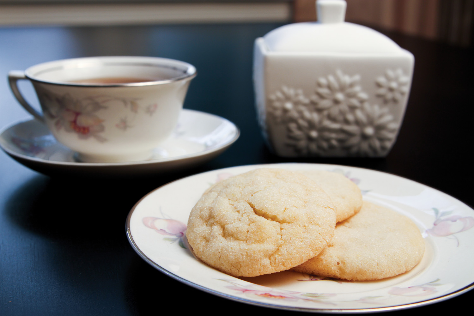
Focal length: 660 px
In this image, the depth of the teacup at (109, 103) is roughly 40.1 centimetres.
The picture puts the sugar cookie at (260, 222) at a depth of 30.6 centimetres.
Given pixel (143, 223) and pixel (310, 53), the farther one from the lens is pixel (310, 53).
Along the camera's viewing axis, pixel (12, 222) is 36.1 centimetres out.
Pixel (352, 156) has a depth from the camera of 46.2 centimetres.
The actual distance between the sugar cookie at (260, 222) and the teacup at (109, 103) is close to 14.5 centimetres.
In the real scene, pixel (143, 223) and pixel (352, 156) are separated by 19.0 centimetres, point to point.
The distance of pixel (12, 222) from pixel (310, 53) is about 21.1 centimetres.
